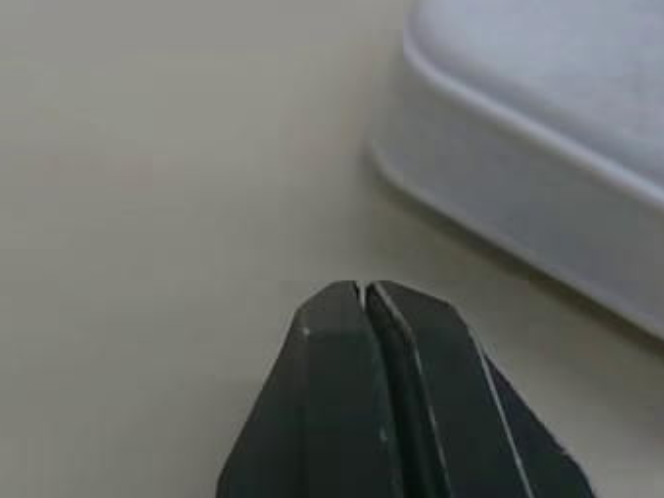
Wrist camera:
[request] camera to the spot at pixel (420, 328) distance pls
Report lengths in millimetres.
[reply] 75
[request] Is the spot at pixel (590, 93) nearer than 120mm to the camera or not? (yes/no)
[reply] yes
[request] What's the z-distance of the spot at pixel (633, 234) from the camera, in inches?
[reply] 4.0
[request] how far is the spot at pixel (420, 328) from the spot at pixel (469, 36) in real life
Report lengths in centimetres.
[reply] 4.8
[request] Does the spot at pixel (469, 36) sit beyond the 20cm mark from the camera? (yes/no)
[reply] no
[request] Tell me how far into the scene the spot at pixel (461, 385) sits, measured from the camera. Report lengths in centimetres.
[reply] 6.8
